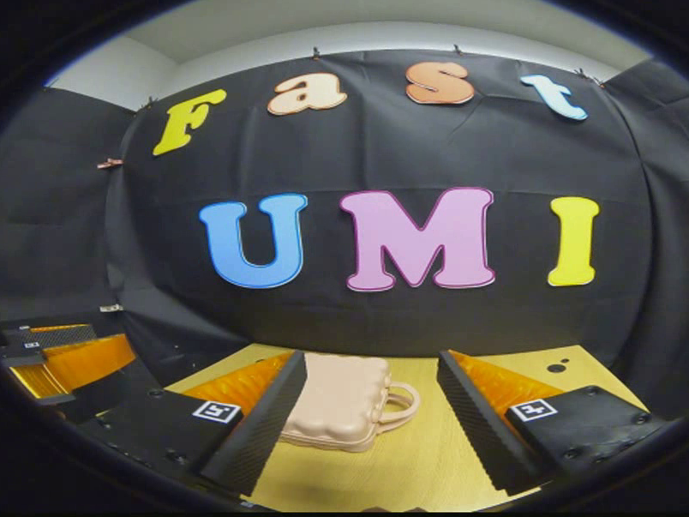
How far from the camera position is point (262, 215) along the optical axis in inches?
23.38

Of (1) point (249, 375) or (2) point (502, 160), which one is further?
(2) point (502, 160)

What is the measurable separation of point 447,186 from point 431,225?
0.342 feet

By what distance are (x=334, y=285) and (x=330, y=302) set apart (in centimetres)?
5.1

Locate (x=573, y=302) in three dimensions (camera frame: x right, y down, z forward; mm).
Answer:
(634, 128, 485)

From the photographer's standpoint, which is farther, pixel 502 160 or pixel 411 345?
pixel 411 345

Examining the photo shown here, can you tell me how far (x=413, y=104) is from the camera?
45.4 centimetres

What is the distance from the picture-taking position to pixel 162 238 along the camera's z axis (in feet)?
2.120

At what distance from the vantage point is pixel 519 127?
1.344 feet

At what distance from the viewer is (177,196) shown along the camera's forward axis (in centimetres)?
61.4

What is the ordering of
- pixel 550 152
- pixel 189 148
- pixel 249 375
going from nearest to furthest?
pixel 249 375
pixel 550 152
pixel 189 148

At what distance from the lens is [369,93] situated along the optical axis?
47.0 cm

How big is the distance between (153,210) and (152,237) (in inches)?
3.87

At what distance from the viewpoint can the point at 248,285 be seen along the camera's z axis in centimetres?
65.6

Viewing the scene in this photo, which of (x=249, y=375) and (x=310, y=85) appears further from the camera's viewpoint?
(x=310, y=85)

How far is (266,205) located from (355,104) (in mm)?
339

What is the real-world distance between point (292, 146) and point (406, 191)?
0.946 ft

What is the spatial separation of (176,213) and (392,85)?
0.688 meters

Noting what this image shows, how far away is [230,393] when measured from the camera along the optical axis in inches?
3.45

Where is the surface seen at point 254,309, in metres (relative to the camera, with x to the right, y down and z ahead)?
(-0.253, 0.155, 0.677)

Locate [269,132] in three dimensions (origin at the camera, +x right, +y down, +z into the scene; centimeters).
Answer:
(-19.0, -35.1, 54.1)

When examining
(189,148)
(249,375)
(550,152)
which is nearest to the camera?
(249,375)

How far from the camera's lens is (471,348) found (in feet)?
1.926
